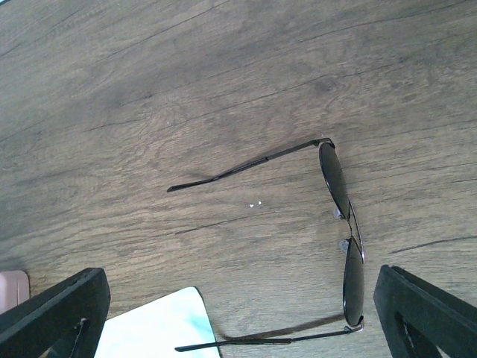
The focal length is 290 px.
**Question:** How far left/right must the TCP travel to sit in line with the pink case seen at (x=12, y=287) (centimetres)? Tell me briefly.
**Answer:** It comes to 25.6 centimetres left.

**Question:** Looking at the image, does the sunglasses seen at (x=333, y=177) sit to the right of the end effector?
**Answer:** yes

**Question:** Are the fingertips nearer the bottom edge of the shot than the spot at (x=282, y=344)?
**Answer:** No.

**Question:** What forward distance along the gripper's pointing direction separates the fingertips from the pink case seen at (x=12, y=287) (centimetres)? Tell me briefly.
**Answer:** Around 16.6 centimetres forward.

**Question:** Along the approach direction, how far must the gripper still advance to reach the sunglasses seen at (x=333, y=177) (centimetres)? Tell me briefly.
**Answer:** Estimated 11.8 centimetres.

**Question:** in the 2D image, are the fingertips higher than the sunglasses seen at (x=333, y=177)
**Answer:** No.

